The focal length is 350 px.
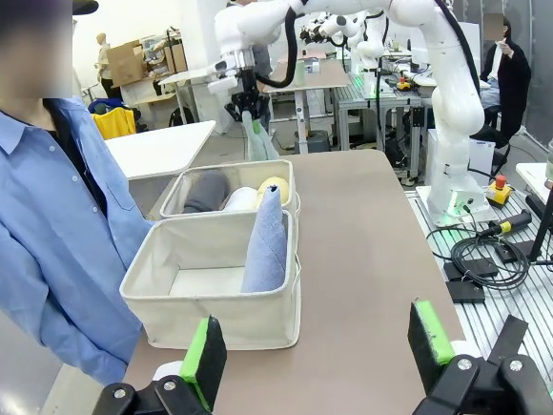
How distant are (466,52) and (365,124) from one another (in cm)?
252.6

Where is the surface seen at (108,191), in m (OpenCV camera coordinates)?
(-0.373, -0.038, 0.706)

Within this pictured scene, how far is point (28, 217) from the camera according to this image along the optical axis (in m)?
0.525

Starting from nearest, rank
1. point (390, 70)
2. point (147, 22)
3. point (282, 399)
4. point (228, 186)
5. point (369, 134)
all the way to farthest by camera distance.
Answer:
point (282, 399) < point (228, 186) < point (390, 70) < point (369, 134) < point (147, 22)

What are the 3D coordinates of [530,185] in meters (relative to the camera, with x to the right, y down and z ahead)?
(0.903, -0.086, 0.997)

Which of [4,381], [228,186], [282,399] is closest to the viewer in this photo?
[282,399]

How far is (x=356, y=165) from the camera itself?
1.074 metres

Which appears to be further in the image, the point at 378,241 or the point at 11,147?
the point at 378,241

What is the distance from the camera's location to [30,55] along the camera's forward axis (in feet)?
1.355

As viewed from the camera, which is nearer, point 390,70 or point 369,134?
point 390,70

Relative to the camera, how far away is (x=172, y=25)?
12.212 ft

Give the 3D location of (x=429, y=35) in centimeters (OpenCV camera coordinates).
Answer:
(39.1, -44.5, 75.4)

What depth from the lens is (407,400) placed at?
0.434 m

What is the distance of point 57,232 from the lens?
1.881 ft

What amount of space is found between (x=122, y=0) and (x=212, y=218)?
4324mm

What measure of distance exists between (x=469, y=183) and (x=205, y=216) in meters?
0.815

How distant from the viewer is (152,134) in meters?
1.727

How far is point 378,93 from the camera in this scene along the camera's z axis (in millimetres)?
2380

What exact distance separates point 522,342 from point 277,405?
566 millimetres

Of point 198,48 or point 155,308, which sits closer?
point 155,308

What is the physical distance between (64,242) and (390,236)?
0.700 meters

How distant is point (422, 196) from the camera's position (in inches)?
44.95

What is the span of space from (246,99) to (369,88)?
7.046ft
